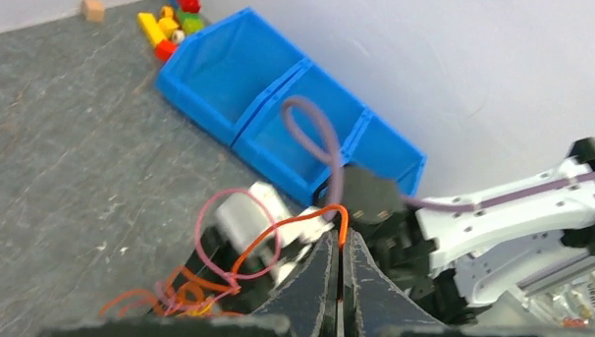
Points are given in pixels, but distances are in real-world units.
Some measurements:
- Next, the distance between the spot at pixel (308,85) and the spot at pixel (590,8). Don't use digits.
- fifty-one centimetres
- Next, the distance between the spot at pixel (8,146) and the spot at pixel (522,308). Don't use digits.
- ninety-seven centimetres
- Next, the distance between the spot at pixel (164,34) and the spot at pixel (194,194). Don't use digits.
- thirty-three centimetres
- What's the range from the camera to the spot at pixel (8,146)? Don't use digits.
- fifty-six centimetres
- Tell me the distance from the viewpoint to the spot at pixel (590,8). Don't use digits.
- sixty-five centimetres
